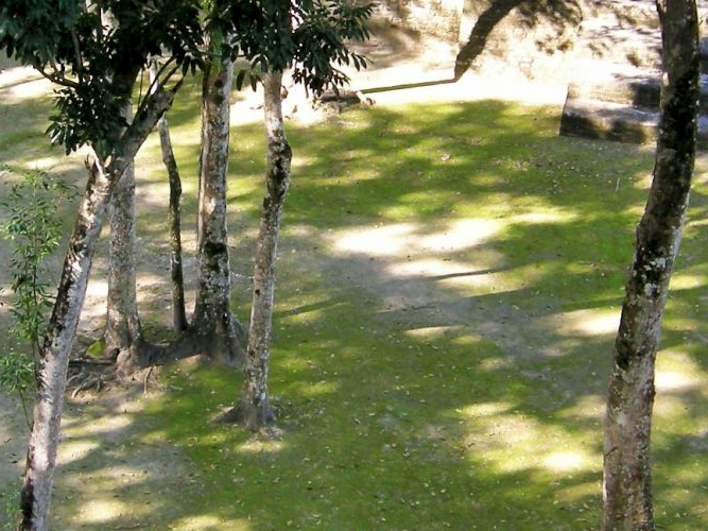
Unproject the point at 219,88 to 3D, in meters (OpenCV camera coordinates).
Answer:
(-0.68, -0.89, 9.02)

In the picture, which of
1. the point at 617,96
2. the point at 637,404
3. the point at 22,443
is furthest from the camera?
the point at 617,96

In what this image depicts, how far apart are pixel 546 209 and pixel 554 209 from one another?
0.06m

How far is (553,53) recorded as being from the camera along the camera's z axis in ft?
47.9

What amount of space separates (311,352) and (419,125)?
3.80 meters

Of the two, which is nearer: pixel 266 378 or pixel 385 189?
pixel 266 378

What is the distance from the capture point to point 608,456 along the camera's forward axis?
26.1 feet

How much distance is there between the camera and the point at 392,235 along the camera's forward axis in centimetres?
1188

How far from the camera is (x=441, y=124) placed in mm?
13763

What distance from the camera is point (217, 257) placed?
994 cm

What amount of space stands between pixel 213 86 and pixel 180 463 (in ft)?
6.35

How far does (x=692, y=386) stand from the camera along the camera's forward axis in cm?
1004

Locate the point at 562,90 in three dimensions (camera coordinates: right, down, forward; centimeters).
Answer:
(167, -140, 1440)

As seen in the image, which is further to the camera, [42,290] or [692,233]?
[692,233]

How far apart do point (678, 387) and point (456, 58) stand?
546 cm

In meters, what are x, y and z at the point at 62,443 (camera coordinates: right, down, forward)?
(-1.53, 0.93, 9.38)

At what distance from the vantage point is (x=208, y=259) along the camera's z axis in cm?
996

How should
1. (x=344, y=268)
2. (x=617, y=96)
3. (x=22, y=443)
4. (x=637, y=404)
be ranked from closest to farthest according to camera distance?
1. (x=637, y=404)
2. (x=22, y=443)
3. (x=344, y=268)
4. (x=617, y=96)

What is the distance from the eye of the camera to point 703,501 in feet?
29.4

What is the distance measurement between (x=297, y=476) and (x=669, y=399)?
2.21 meters

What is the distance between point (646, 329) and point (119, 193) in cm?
310

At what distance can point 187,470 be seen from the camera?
911cm

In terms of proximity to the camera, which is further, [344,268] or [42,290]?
[344,268]
